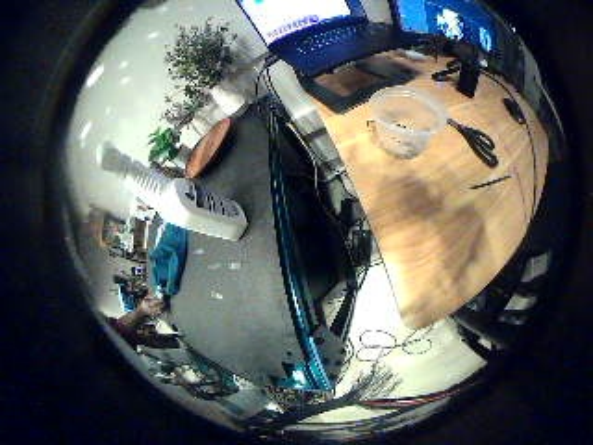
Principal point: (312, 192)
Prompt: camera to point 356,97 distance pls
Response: Looks like 296 millimeters.

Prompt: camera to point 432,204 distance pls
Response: Looks like 162 millimeters.

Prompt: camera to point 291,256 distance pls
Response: Looks like 215 millimeters.

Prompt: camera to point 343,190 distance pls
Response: Looks like 1071 millimeters.

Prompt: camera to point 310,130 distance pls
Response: Looks like 744 millimeters.

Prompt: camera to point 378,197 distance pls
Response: Looks like 195 millimeters.

